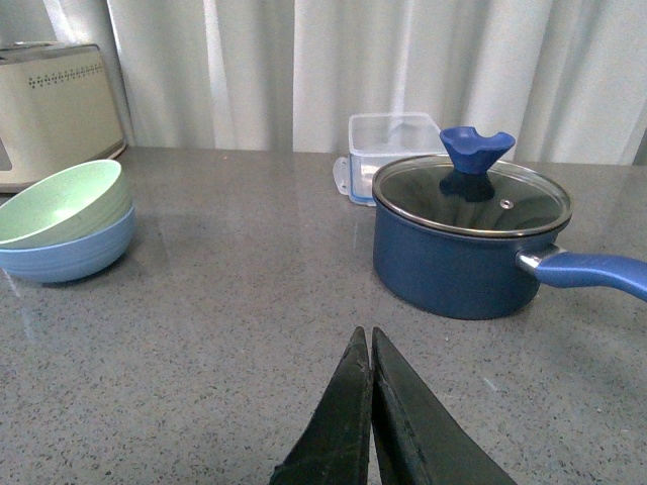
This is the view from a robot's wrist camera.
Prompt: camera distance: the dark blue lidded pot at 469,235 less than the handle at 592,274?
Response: no

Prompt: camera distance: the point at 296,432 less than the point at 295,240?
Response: yes

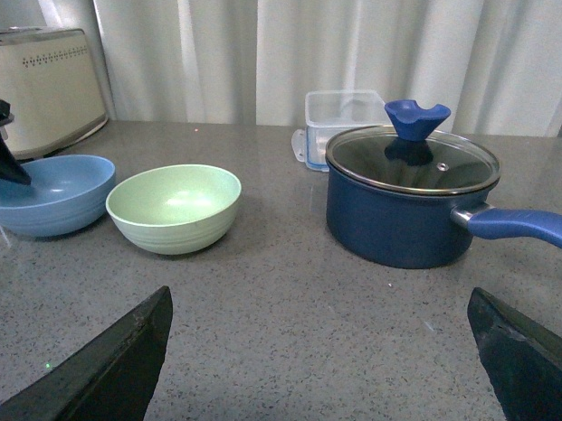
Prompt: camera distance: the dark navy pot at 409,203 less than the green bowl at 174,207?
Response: yes

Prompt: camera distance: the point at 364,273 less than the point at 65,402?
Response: no

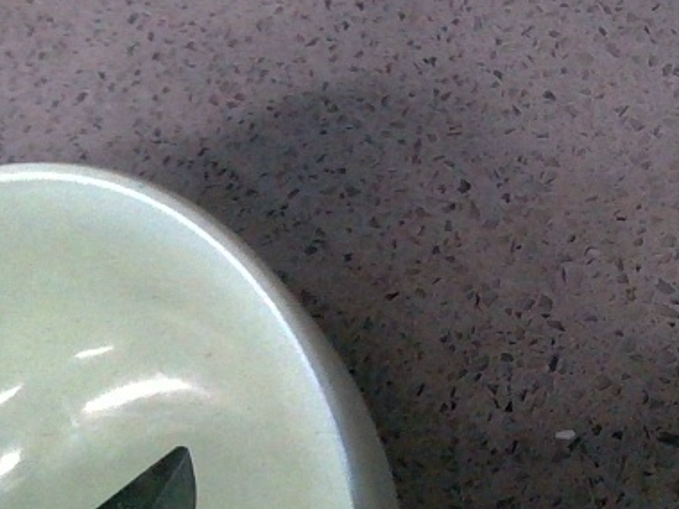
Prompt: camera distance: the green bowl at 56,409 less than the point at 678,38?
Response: no

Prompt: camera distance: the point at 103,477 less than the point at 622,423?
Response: no

